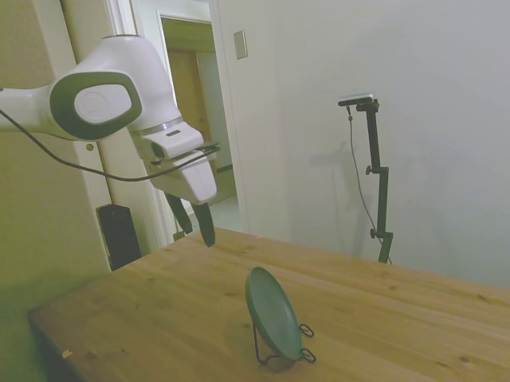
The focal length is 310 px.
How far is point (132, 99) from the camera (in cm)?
42.6
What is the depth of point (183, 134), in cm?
47.0
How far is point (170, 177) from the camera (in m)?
0.521
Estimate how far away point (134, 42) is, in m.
0.436
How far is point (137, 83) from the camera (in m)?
0.436
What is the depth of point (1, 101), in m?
0.433
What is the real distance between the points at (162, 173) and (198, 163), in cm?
11.3
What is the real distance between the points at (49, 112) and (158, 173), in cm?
18.9
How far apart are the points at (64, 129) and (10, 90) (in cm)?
12.0
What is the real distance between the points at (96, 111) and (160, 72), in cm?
11.4
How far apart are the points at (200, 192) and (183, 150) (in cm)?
6.5
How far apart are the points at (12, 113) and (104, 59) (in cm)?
15.9
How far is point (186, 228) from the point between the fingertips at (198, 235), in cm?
4.0
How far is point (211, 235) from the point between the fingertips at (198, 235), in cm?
5.2
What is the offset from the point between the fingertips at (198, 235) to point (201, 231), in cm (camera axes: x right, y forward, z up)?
1.3, -5.1, 1.3
